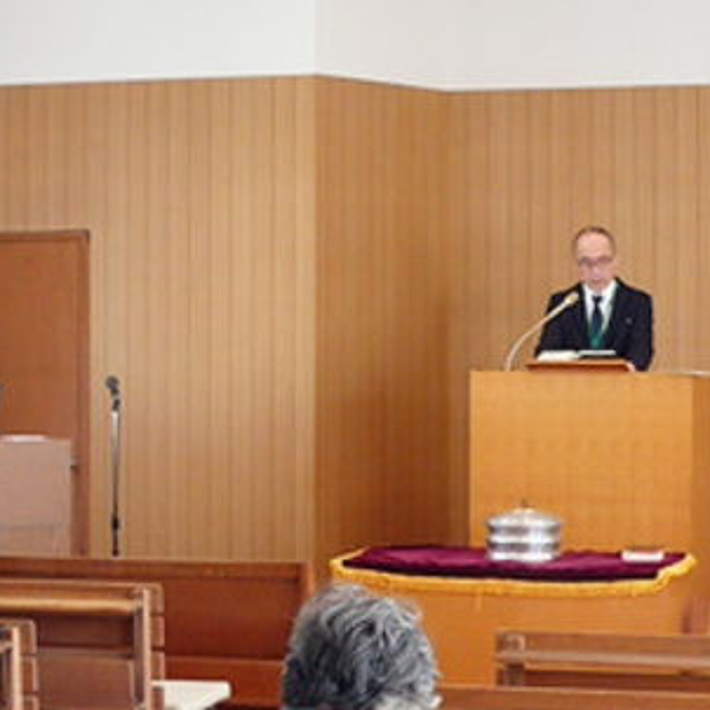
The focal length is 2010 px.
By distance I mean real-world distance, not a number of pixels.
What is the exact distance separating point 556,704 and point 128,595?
177 cm

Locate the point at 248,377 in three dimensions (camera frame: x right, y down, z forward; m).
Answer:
(-0.52, 0.11, 9.79)

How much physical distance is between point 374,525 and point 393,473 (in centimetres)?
29

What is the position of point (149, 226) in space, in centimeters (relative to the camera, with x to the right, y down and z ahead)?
(-101, -63, 996)

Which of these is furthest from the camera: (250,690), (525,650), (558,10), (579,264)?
(558,10)

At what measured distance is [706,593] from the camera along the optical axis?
310 inches

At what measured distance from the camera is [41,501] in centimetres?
876

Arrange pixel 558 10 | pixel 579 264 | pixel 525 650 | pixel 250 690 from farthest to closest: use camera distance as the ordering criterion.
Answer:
pixel 558 10
pixel 579 264
pixel 250 690
pixel 525 650

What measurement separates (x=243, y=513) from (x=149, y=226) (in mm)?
1489

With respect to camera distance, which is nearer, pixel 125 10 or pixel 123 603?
pixel 123 603

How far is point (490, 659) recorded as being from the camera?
276 inches

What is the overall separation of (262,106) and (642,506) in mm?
3105

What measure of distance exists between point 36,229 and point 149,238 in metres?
0.60

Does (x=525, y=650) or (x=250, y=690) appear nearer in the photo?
(x=525, y=650)

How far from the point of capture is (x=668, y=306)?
33.4 feet

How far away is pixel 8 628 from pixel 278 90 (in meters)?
5.30

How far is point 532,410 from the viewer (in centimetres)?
779

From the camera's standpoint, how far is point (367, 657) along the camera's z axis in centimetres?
301

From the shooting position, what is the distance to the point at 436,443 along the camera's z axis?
1043cm

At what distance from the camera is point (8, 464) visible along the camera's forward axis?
859 centimetres

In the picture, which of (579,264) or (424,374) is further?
(424,374)

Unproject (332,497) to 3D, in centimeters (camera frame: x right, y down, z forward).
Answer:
(-11, 69, 981)

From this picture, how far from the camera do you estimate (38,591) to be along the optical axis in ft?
18.4
